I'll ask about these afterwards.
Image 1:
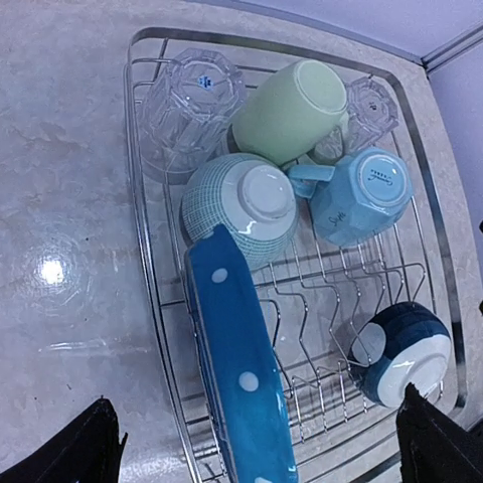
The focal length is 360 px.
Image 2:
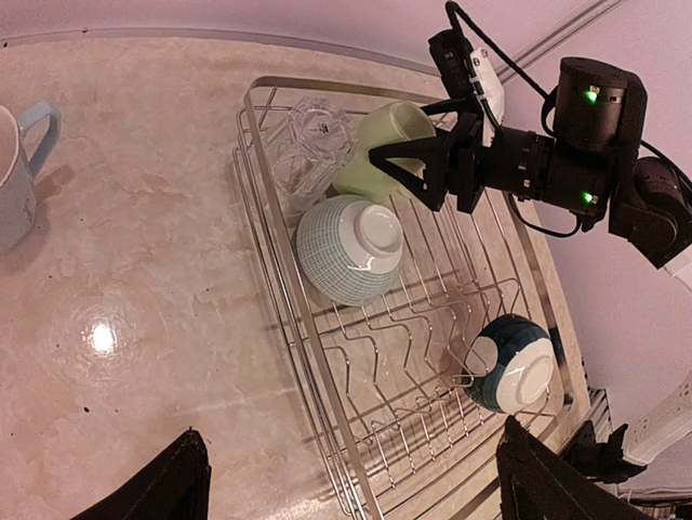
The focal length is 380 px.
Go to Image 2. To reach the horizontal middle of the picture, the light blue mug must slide right.
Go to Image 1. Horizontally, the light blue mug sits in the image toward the right.
